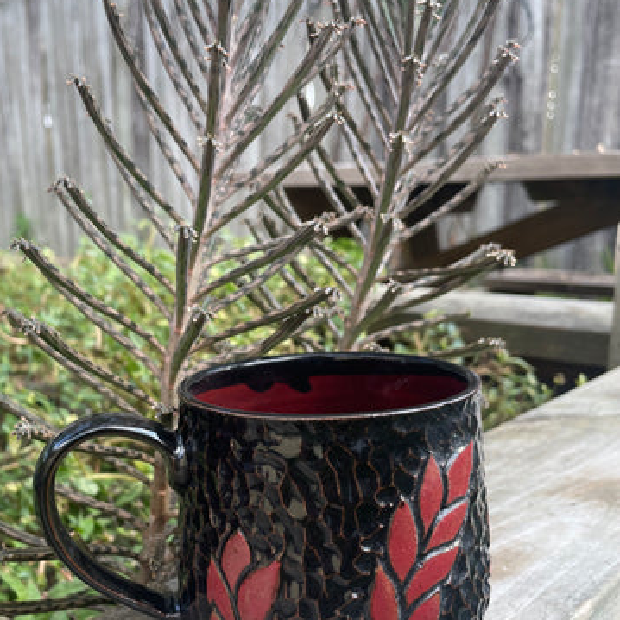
- length (the mug rim at (323,365)): 8.6 centimetres.
- depth at the mug handle at (61,531): 36.7 centimetres.
- the ceramic mug at (311,517) depth estimate: 34.1 centimetres.
- the mug handle at (61,531) width (real): 3.9 centimetres.
- estimated depth of the mug rim at (323,365): 40.3 centimetres.
